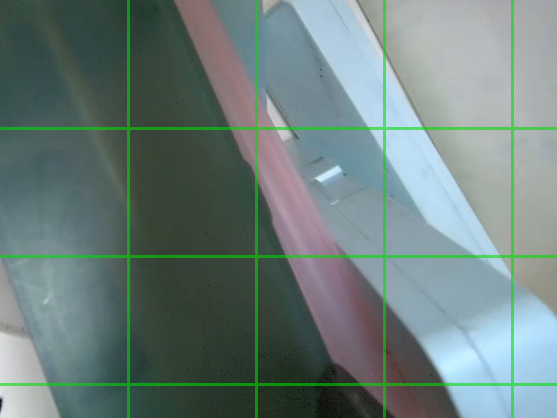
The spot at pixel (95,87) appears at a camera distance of 9.6cm.
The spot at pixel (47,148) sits 9.0cm from the camera.
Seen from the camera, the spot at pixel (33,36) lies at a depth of 8.9cm.
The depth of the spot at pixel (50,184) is 9.0cm.
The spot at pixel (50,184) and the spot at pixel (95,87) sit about 2.9cm from each other.
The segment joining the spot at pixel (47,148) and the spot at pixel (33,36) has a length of 3.1cm.
